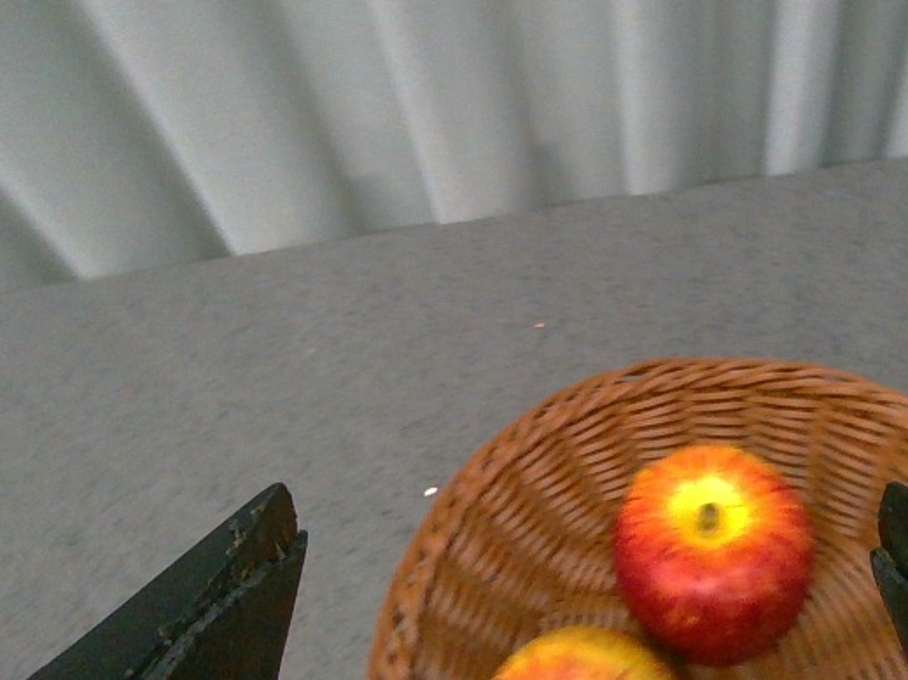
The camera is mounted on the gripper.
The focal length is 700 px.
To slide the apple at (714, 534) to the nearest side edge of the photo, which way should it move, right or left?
right
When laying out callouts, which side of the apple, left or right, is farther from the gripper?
right
